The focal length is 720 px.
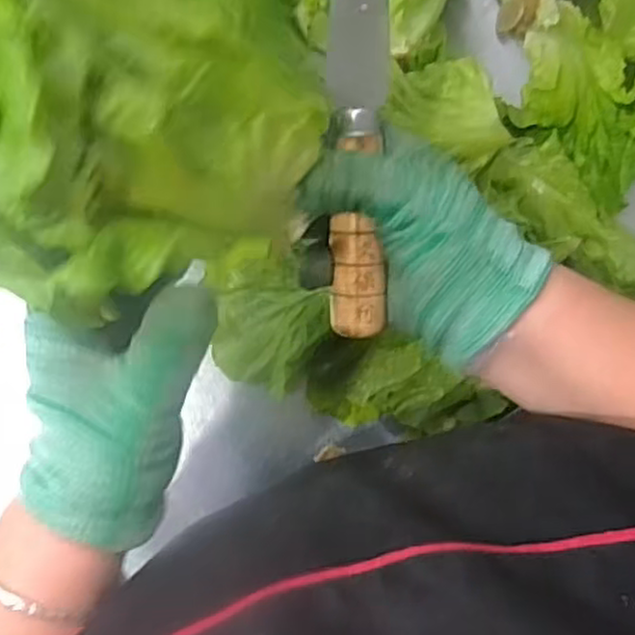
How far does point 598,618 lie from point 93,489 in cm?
17.4

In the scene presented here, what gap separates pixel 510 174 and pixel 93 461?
30.4 centimetres

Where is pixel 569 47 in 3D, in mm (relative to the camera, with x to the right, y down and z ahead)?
(160, -166, 457)

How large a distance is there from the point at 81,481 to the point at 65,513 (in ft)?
0.048

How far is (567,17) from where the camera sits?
1.480 feet

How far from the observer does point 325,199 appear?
283mm

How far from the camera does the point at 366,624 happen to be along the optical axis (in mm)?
212

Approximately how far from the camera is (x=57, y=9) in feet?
0.740

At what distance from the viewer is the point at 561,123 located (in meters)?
0.463

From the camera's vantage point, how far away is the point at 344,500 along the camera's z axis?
0.271 meters

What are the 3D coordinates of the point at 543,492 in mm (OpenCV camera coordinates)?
(81, 63, 247)

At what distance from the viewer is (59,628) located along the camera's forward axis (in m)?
0.269

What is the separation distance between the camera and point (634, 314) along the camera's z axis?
29.0 centimetres

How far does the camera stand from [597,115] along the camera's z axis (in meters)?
0.447

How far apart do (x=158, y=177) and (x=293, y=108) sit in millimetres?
56

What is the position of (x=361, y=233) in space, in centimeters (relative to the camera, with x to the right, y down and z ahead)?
(2.0, -3.4, 30.9)
